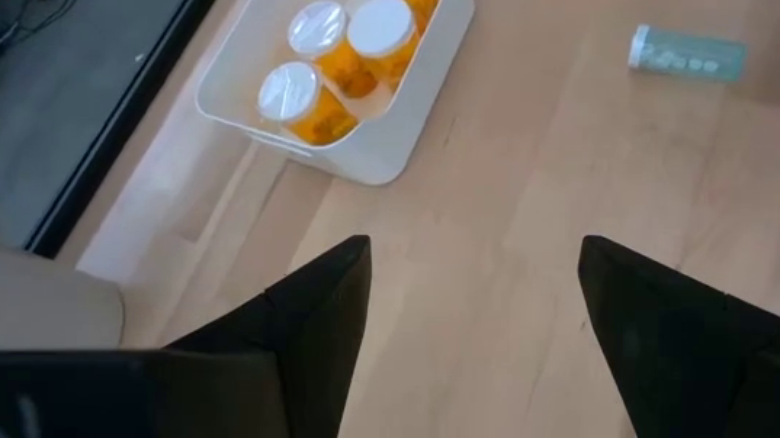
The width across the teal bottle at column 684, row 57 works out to 2.5 cm.
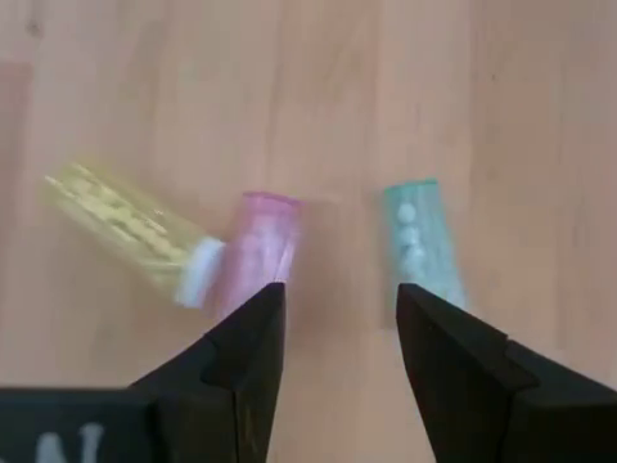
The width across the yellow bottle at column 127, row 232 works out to 2.5 cm.
